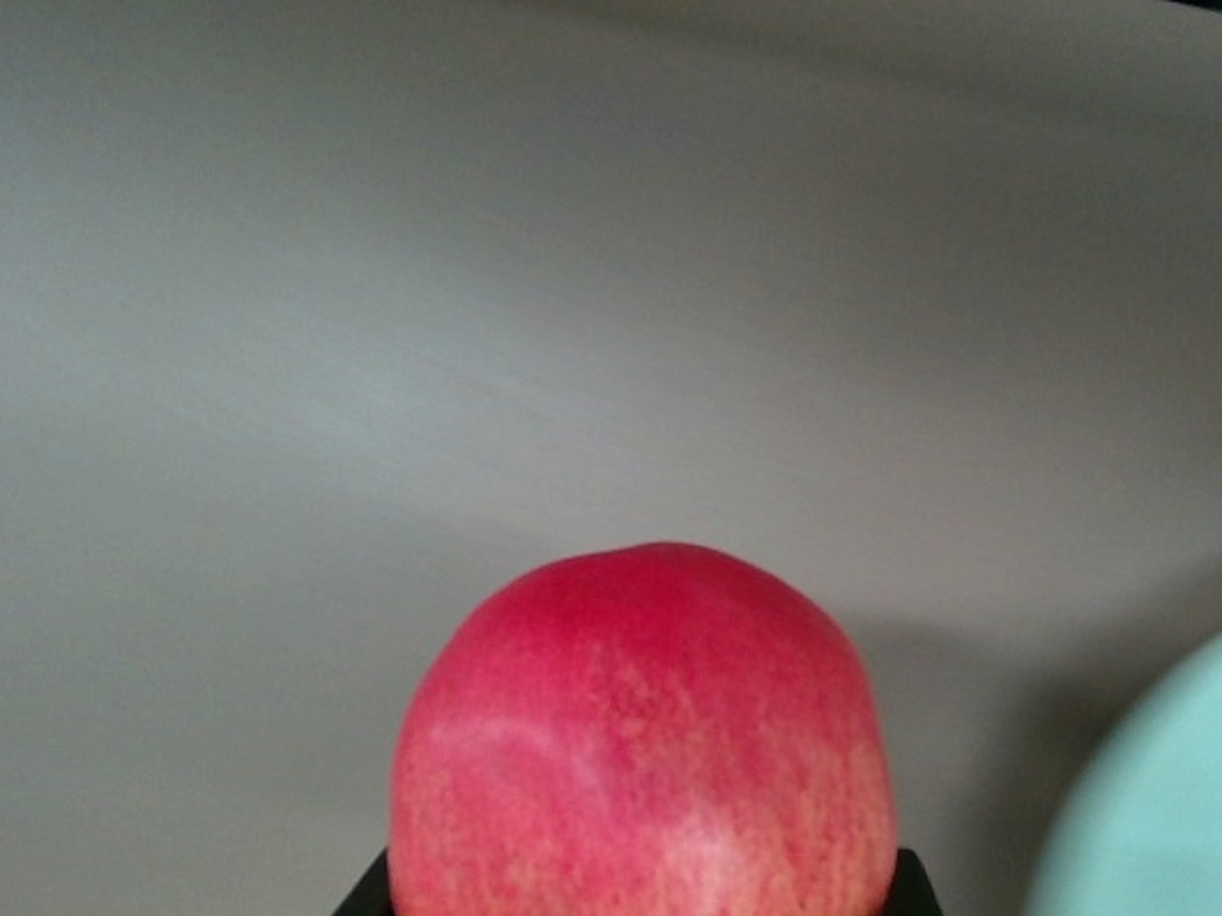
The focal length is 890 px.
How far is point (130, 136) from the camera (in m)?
0.258
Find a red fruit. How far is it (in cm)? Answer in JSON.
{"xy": [643, 822], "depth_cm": 10.7}
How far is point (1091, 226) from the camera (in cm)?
24.5
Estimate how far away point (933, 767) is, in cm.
24.9
